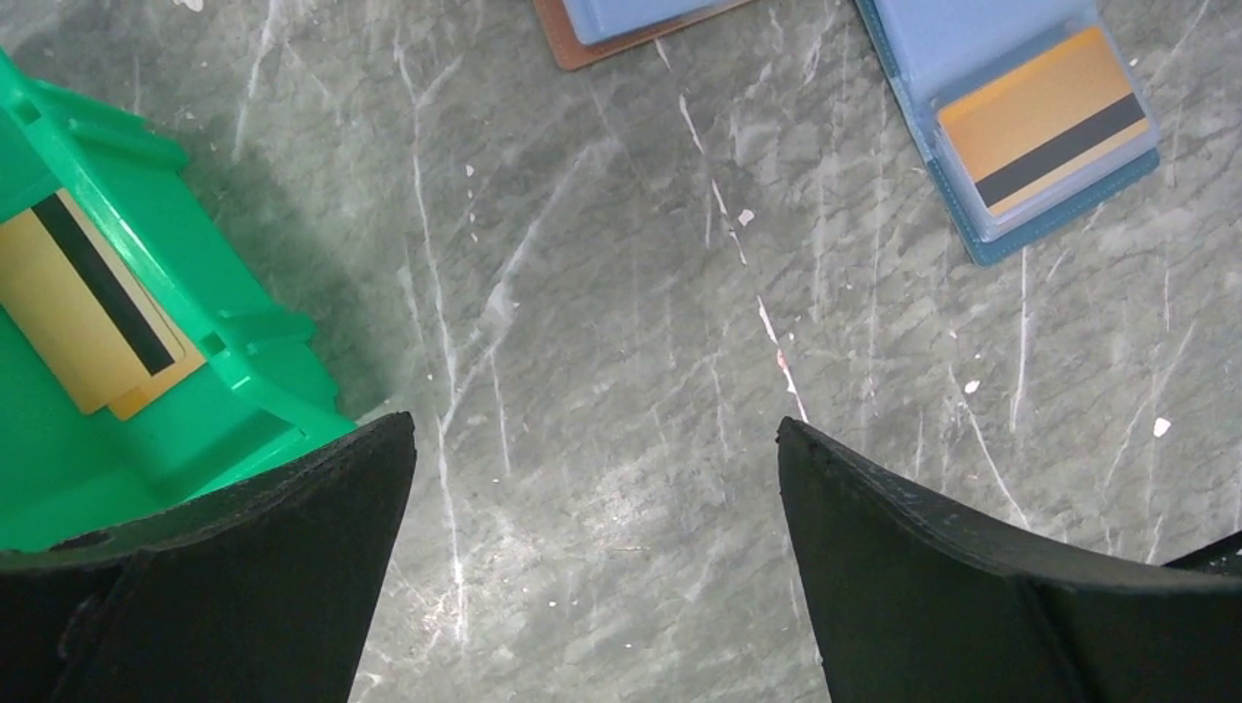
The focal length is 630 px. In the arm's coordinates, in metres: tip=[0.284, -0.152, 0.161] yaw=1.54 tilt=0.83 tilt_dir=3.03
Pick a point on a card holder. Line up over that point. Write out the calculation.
Card holder: at (1020, 98)
Going straight down, the gripper lands at: (579, 372)
Offset right in the picture ≈ 0.197 m
Offset up in the picture ≈ 0.127 m
Picture right, in the arm's axes = (cos(yaw), sin(yaw)) = (cos(1.54), sin(1.54)) = (0.031, 1.000)
Picture up, in the arm's axes = (-sin(yaw), cos(yaw)) = (-1.000, 0.031)
Move = offset right · picture right + offset up · picture up = 0.197 · (0.031, 1.000) + 0.127 · (-1.000, 0.031) = (-0.121, 0.201) m
Target = tip + move = (0.284, -0.152) + (-0.121, 0.201) = (0.163, 0.049) m
Length of the move = √((-0.121)² + 0.201²) = 0.235 m
Already lined up (within 0.02 m)? 0.235 ≥ 0.02, so no
